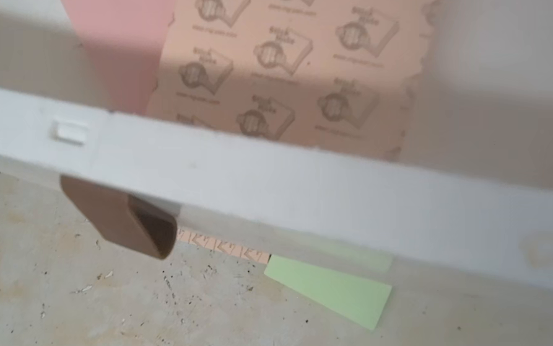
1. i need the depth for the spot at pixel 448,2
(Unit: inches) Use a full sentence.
The distance from the camera to the spot at pixel 448,2 is 5.3 inches.
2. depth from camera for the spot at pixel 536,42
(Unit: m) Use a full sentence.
The spot at pixel 536,42 has a depth from the camera of 0.127 metres.
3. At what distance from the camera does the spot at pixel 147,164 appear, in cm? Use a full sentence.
The spot at pixel 147,164 lies at roughly 7.6 centimetres from the camera.
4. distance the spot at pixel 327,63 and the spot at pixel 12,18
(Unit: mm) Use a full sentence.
The spot at pixel 327,63 and the spot at pixel 12,18 are 123 millimetres apart.
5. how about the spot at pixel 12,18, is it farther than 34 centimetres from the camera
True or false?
false
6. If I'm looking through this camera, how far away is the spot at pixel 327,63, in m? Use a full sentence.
From the viewpoint of this photo, the spot at pixel 327,63 is 0.117 metres away.
